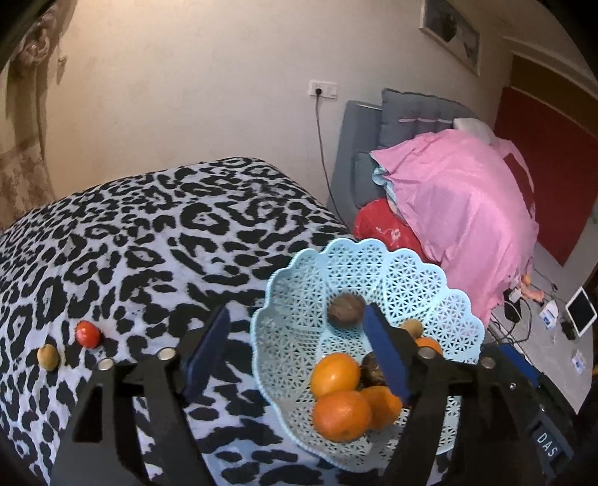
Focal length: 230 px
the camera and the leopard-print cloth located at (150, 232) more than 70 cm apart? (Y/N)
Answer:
N.
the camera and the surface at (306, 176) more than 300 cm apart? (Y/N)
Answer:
N.
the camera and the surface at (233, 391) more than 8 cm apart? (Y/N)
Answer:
Y.
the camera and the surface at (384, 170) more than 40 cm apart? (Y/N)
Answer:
Y.
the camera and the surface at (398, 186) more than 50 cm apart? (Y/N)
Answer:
Y.
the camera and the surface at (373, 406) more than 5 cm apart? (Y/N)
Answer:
Y.
